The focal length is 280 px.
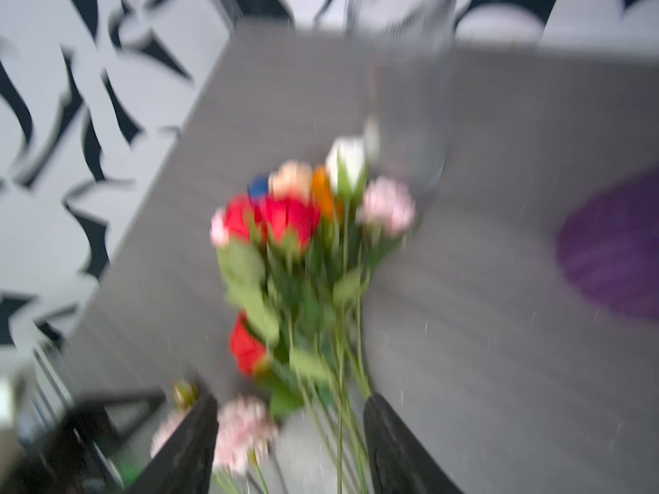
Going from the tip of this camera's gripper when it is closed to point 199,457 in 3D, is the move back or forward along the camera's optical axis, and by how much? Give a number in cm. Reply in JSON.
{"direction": "back", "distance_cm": 3.2}

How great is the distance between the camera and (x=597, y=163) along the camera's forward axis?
315mm

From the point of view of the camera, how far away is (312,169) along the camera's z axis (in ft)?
1.306

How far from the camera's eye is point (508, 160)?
33.6cm

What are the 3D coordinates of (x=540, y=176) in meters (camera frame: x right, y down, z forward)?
(0.217, -0.069, 0.323)

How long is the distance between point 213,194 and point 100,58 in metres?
0.275

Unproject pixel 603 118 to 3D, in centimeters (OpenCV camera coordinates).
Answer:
(27.4, -12.3, 32.5)

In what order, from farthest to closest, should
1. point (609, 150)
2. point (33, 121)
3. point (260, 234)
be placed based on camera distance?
point (33, 121)
point (609, 150)
point (260, 234)

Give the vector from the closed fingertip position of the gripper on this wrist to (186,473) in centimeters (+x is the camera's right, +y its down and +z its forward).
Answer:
(-1.8, -0.4, -3.5)

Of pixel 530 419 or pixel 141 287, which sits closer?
pixel 530 419

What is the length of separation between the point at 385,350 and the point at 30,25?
60.7cm

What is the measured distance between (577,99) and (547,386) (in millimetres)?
280

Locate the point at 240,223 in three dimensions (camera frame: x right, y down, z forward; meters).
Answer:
(-0.093, -0.023, 0.275)

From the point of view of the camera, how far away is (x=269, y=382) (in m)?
0.302

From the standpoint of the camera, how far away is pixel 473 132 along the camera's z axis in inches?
13.94

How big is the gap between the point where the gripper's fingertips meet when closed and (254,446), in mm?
267

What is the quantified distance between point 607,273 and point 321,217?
0.766ft

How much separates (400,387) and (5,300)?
632mm

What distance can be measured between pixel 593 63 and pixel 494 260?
231 millimetres

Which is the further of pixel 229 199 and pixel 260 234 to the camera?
pixel 229 199

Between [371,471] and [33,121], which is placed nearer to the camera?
[371,471]

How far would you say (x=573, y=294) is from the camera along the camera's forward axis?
289 millimetres

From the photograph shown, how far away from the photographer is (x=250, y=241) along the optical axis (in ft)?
0.884

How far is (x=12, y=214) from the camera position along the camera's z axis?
373 mm

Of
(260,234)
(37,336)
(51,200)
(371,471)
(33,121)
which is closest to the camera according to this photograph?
(371,471)

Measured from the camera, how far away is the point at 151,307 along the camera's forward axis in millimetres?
412

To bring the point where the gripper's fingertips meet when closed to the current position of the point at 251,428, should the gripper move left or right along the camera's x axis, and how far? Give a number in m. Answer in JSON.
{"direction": "left", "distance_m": 0.072}
